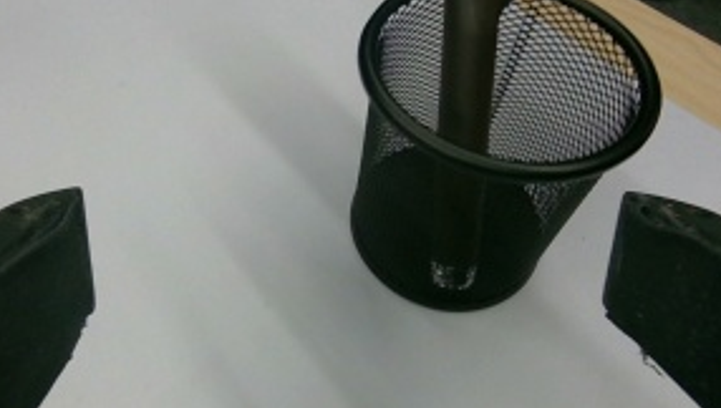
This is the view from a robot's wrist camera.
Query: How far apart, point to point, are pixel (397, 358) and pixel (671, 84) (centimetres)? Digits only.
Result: 24.8
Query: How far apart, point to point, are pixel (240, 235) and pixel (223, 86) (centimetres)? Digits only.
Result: 9.4
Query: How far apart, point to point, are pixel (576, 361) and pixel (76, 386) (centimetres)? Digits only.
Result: 19.1
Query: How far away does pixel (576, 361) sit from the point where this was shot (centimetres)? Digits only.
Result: 22.4
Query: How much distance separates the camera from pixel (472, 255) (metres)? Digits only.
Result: 0.201
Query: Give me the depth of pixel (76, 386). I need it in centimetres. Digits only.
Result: 19.9
